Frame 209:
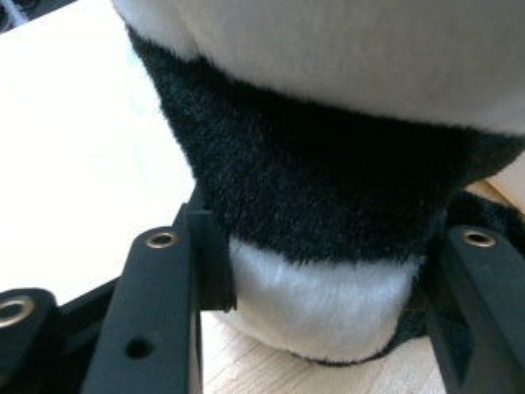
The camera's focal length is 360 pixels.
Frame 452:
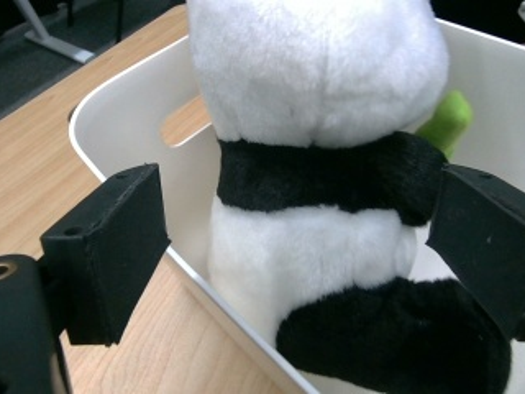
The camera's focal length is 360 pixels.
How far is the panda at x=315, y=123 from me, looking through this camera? 12.7 cm
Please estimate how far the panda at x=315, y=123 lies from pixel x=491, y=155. 16.0 cm
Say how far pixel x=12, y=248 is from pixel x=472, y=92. 36.8 cm
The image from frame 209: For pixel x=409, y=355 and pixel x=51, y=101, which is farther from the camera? Pixel x=51, y=101
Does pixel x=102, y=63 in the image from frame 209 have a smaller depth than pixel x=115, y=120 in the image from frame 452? No
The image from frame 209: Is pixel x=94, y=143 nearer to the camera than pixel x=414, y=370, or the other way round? Pixel x=414, y=370
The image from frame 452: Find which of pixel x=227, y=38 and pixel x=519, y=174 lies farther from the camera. Pixel x=519, y=174
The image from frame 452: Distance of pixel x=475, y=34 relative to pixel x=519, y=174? 8.9 cm
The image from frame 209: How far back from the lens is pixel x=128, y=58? 25.5 cm
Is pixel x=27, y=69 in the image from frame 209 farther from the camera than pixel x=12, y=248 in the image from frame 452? No
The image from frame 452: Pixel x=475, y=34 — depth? 19.5 cm
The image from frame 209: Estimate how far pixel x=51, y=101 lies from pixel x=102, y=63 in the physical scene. 4.4 cm
